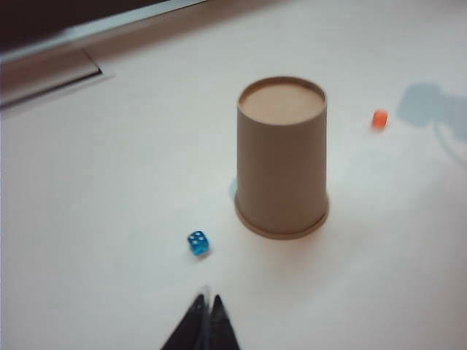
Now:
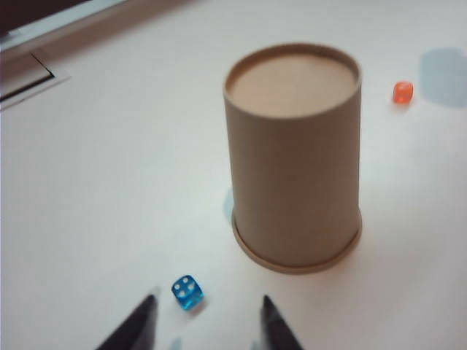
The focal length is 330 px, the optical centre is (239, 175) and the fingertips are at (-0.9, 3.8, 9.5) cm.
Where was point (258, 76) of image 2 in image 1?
[262, 96]
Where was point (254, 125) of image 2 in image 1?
[255, 128]
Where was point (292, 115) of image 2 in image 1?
[280, 123]
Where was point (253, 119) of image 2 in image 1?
[254, 124]
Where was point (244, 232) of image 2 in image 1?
[243, 206]
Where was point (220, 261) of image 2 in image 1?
[223, 225]
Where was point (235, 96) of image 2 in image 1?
[245, 108]
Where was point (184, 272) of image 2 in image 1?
[197, 228]
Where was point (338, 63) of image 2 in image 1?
[314, 93]
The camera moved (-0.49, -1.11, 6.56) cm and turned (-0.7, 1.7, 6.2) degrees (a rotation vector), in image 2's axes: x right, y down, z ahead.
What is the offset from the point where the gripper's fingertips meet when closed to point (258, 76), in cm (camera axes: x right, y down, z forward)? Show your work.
Same point in image 1: (262, 96)
Lens distortion: small, but the parallax is too slight for a reliable depth
Depth ≈ 13.6 cm
Right of the camera = (x - centre x) * depth / focal length = (258 - 239) * 13.6 / 330 = 0.8 cm
Down from the camera = (y - centre y) * depth / focal length = (76 - 175) * 13.6 / 330 = -4.1 cm
From the fingertips = (right, down, depth) - fingertips = (0.8, -4.1, 13.6) - (-0.9, 3.8, 9.5) = (1.7, -7.9, 4.1) cm
Between the fingers? no
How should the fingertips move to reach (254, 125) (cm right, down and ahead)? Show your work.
Same point in image 1: (255, 128)
Lens distortion: small
Corrected for the turn = (255, 128) rotated by (0.7, -1.7, -6.2) degrees = (240, 123)
Parallax in x = 240 - 254 = -14 px
Pixels from centre = 240 - 239 = 1 px
Depth = (focal length * move right - pixels from centre * move ahead) / parallax = (330 * (-0.49) - 1 * 6.56) / (-14) = (-161.7 - 6.56) / (-14) = -168.26 / (-14) = 12.0 cm
Right of the camera = (x - centre x) * depth / focal length = (254 - 239) * 12.0 / 330 = 0.5 cm
Down from the camera = (y - centre y) * depth / focal length = (125 - 175) * 12.0 / 330 = -1.8 cm
From the fingertips = (right, down, depth) - fingertips = (0.5, -1.8, 12.0) - (-0.9, 3.8, 9.5) = (1.4, -5.6, 2.5) cm
Between the fingers? no
